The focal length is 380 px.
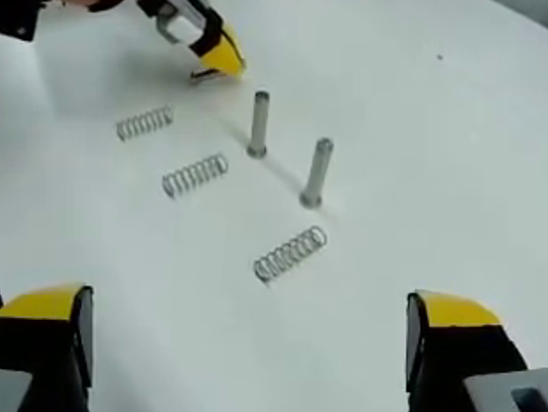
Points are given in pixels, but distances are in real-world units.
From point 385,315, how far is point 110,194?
8.49 inches

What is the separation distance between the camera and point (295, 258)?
0.832ft

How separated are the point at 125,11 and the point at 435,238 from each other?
1.751ft

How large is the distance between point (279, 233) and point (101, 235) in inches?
4.94

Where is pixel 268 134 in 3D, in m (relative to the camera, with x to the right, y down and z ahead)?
(-0.005, -0.065, 0.336)

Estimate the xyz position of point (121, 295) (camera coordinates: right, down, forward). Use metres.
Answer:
(-0.094, 0.060, 0.220)

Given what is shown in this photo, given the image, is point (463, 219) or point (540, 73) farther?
point (540, 73)

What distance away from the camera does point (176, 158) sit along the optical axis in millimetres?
303

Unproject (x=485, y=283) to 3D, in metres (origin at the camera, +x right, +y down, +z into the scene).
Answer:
(0.159, 0.065, 0.250)

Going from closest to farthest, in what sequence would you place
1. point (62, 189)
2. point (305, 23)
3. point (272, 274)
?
point (272, 274) < point (62, 189) < point (305, 23)

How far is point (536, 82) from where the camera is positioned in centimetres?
49.3

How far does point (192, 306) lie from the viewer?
0.223m

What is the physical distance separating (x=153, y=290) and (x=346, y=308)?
12.2cm

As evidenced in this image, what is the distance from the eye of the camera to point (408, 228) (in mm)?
280

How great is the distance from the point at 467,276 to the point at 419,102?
0.740ft

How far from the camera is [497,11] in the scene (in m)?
0.744

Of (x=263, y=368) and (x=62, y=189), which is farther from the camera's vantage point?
(x=62, y=189)

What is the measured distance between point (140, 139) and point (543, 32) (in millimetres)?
986

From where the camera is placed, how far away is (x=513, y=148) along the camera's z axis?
363mm

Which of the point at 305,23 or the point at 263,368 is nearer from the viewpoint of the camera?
the point at 263,368

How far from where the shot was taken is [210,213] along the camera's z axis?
27.1cm

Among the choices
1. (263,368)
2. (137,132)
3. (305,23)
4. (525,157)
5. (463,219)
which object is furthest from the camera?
(305,23)

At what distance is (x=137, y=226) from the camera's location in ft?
0.838
